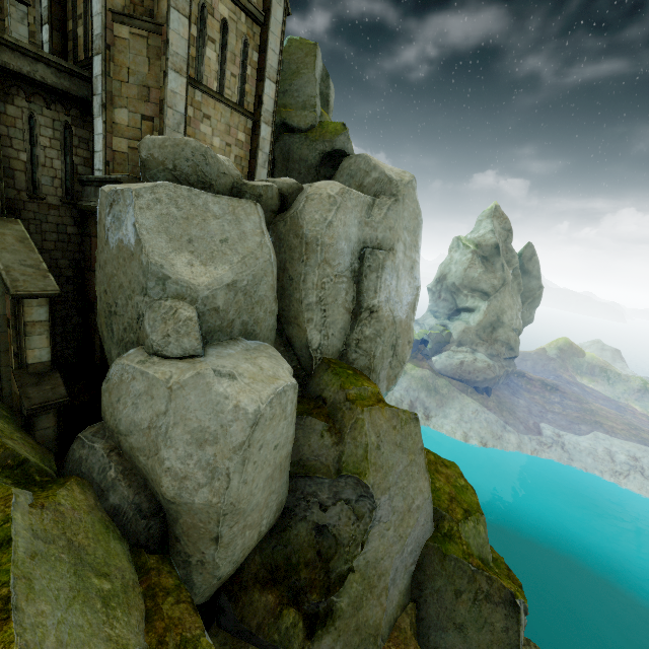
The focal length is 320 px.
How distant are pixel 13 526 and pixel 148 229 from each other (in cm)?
657

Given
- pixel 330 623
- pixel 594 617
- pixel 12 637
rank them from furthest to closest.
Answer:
pixel 594 617, pixel 330 623, pixel 12 637

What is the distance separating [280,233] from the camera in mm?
11945

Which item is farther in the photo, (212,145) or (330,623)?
(212,145)

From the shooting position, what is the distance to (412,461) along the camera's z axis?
1136 centimetres

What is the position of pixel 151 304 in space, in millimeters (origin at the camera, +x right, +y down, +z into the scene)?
(-4429, -507, 8312)

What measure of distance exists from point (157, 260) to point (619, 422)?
6235cm

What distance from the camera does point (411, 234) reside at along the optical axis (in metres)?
15.6

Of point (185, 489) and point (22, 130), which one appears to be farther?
point (22, 130)

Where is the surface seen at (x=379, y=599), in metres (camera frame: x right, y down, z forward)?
(1.69, 8.42, 9.93)

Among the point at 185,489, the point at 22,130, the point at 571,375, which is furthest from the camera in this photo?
the point at 571,375

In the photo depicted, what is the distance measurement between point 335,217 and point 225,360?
20.9ft

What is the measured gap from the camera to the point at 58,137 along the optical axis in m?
10.7

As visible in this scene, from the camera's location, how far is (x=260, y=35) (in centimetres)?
1326

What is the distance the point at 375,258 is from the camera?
43.1 feet

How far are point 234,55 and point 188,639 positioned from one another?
1767 centimetres

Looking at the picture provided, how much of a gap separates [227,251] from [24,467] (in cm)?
684

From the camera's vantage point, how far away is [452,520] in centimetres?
1233

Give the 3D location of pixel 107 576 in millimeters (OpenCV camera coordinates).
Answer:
(-4079, 4747, 6113)

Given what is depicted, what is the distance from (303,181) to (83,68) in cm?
942

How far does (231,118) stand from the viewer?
517 inches

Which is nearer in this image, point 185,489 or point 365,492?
point 185,489

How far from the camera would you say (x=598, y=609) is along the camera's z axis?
2942 centimetres
